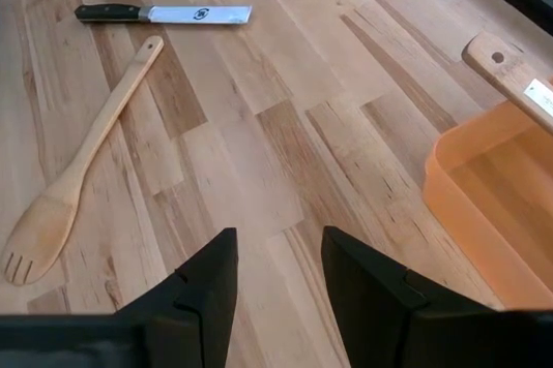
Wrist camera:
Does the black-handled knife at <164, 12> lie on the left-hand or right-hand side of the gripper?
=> Left
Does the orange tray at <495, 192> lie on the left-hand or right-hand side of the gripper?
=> Right
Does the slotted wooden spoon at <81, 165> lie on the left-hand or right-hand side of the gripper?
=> Left
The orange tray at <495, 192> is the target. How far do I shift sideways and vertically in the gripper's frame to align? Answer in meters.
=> Right by 0.180 meters; down by 0.045 meters
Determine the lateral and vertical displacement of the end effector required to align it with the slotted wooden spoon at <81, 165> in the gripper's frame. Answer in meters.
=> Left by 0.191 meters; down by 0.052 meters
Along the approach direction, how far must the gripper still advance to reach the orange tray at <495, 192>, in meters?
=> 0.147 meters
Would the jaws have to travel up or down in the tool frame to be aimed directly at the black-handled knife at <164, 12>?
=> Up
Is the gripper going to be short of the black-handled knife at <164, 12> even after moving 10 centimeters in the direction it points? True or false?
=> True
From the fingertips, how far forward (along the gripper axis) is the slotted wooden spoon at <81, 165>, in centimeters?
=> 23.5 centimeters
